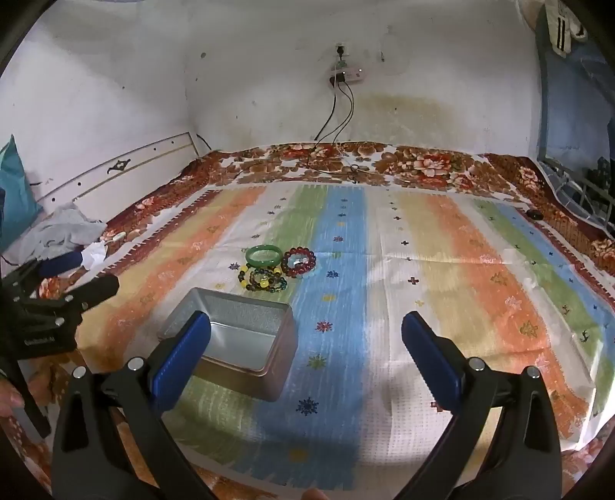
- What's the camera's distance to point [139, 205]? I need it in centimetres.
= 77.6
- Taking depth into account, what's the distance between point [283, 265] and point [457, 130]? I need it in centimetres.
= 113.6
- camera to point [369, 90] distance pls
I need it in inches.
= 37.0
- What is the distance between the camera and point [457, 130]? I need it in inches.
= 35.9
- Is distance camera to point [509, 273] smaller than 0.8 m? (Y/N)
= Y.
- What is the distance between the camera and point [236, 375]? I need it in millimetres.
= 197
